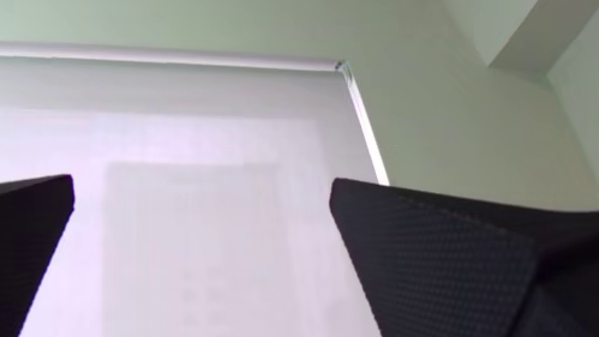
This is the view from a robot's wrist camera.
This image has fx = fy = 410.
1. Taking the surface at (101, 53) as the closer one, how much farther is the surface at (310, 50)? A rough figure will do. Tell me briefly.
Depth difference is 22 cm.
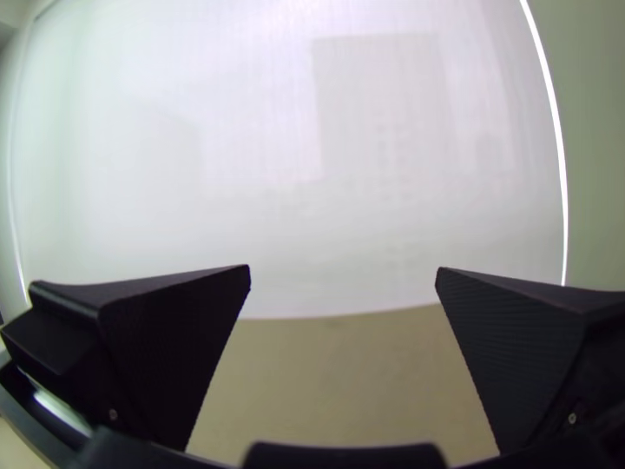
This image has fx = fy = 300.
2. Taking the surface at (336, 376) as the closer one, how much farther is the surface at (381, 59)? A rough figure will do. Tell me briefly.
Depth difference is 15 cm.
